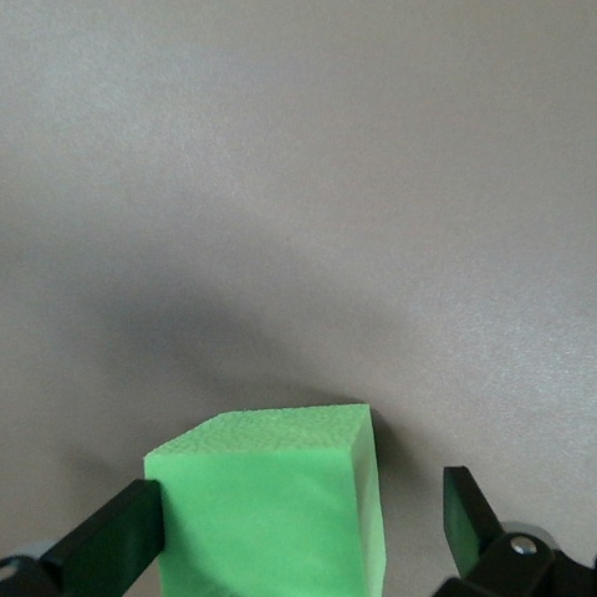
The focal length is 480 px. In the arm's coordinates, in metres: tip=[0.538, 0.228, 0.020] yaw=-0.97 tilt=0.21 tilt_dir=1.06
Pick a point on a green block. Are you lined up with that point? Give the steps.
Green block: pixel (264, 510)
Where the gripper would land: (303, 475)
Error right in the image ≈ -0.006 m
Error up in the image ≈ 0.000 m
Image right, in the arm's axes = (cos(yaw), sin(yaw)) = (cos(-0.97), sin(-0.97)) = (0.565, -0.825)
Image up, in the arm's axes = (-sin(yaw), cos(yaw)) = (0.825, 0.565)
Move = error right · image right + error up · image up = -0.006 · (0.565, -0.825) + 0.000 · (0.825, 0.565) = (-0.003, 0.005) m
Target = tip + move = (0.538, 0.228) + (-0.003, 0.005) = (0.535, 0.233) m
Distance to move = √((-0.003)² + 0.005²) = 0.006 m
Lined up (within 0.02 m)? 0.006 < 0.02, so yes
